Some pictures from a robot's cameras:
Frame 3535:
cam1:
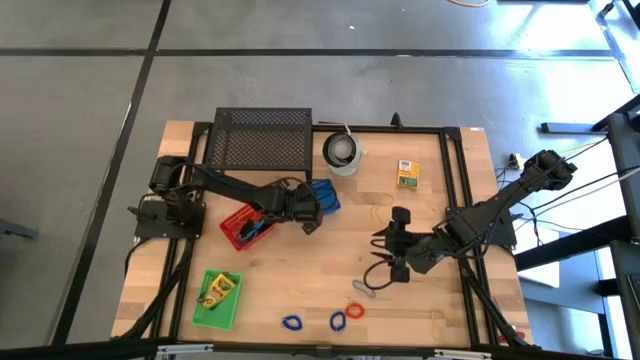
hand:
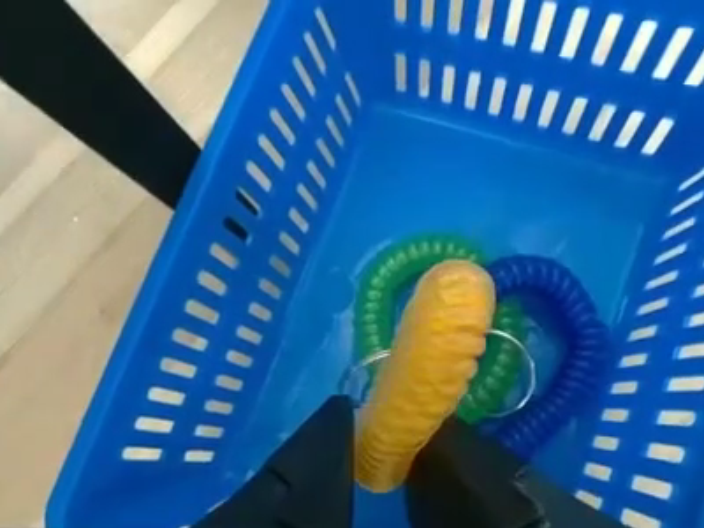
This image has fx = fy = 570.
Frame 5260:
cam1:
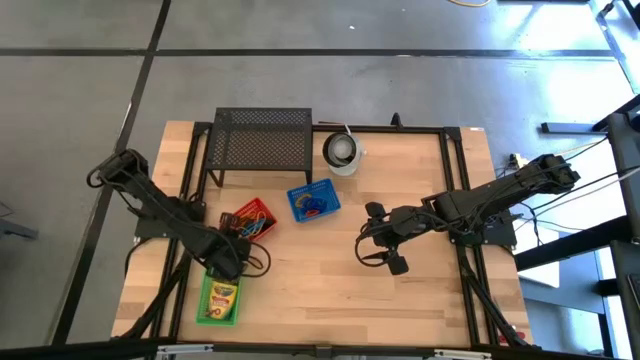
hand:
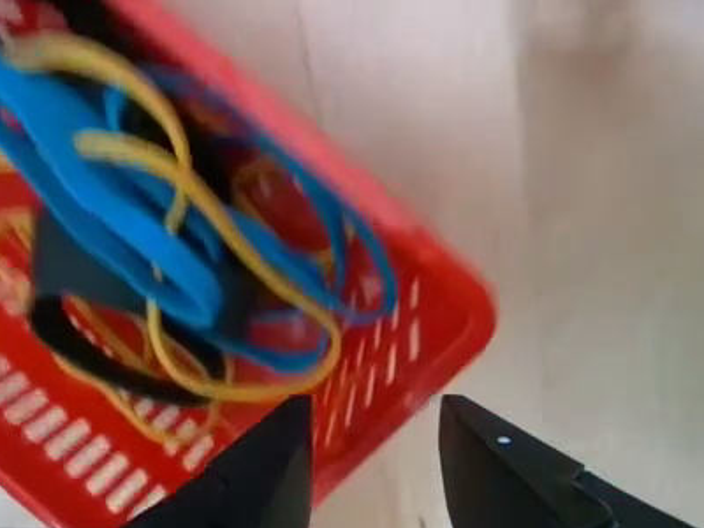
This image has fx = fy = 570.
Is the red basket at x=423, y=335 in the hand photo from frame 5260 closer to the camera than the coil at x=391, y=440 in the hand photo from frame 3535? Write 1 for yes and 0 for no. 0
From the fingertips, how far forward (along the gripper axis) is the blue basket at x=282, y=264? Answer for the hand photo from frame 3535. 6.0 cm.
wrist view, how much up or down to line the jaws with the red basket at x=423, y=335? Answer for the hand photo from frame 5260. 1.5 cm up.
